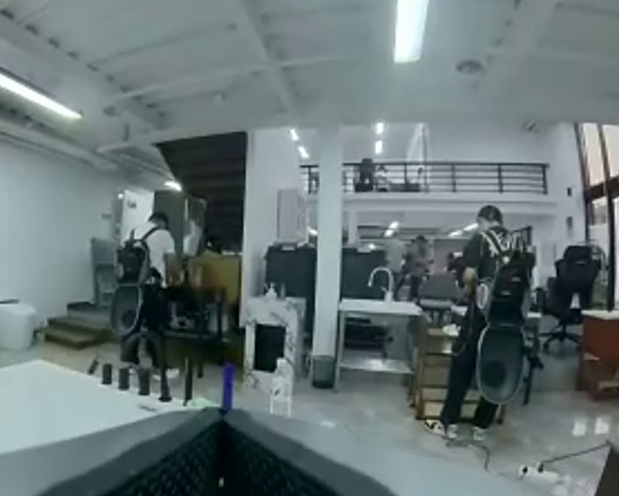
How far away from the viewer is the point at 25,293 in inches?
125.33

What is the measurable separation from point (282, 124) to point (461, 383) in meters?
2.830

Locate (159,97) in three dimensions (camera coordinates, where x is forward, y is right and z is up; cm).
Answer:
(310.7, -150.1, 160.3)

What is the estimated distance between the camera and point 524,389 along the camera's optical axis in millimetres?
2882

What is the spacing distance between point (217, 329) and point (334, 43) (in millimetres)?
2822

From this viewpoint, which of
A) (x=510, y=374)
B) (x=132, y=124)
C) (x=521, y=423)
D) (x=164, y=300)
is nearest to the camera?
(x=510, y=374)

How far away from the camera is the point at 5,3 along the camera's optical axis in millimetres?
1398

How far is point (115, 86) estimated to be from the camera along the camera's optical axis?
9.066 ft

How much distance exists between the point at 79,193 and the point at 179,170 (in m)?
1.541

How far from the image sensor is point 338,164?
127.87 inches

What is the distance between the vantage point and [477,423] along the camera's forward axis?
207.2 centimetres

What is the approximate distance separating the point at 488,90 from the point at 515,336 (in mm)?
2312

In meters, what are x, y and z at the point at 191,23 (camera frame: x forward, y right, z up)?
(2.080, -0.784, 1.647)

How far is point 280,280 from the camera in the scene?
3495mm

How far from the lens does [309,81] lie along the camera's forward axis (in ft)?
9.939

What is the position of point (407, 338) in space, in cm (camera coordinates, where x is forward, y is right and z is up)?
(307.3, 91.2, -81.4)

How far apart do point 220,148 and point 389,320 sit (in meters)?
2.766

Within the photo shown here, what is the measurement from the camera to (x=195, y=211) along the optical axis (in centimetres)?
398.2

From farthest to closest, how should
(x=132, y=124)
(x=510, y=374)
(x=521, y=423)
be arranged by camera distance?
1. (x=132, y=124)
2. (x=521, y=423)
3. (x=510, y=374)

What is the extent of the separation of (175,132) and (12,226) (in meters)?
2.311

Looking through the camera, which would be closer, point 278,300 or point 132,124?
point 278,300

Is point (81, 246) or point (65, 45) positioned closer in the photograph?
point (65, 45)

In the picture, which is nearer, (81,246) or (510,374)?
(510,374)
